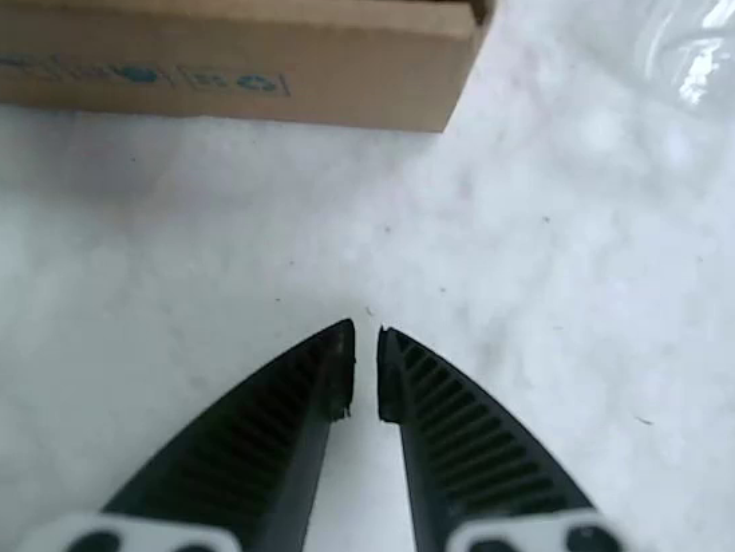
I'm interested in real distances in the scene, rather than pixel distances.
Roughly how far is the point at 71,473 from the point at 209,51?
103mm

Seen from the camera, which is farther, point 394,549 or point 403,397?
point 394,549

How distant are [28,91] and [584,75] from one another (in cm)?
13.0

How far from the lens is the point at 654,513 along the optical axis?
0.14m

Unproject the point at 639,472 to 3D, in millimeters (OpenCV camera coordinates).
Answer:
(63, 46, 139)

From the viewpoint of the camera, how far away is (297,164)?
0.491 ft

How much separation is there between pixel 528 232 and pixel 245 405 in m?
0.08

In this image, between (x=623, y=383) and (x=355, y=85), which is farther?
(x=623, y=383)

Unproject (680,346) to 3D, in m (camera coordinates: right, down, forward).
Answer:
(0.075, 0.017, 0.141)

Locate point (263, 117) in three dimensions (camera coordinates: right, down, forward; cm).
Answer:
(-2.5, -3.8, 14.6)

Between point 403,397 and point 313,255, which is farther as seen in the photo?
point 313,255

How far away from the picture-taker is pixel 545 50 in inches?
5.89

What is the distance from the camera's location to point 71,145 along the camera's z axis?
0.501ft

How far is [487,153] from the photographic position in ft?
0.48

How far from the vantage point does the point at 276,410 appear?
4.23 inches

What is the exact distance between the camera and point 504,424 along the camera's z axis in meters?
0.10

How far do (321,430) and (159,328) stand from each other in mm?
56

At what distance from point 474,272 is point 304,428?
0.06 m

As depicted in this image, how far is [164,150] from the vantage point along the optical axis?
152 millimetres

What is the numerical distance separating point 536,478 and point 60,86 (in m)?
0.12

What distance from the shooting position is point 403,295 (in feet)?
0.48
